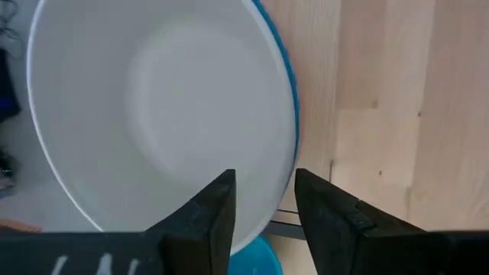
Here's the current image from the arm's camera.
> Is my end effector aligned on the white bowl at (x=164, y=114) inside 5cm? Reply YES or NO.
NO
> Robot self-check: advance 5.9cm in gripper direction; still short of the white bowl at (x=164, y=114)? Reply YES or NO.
YES
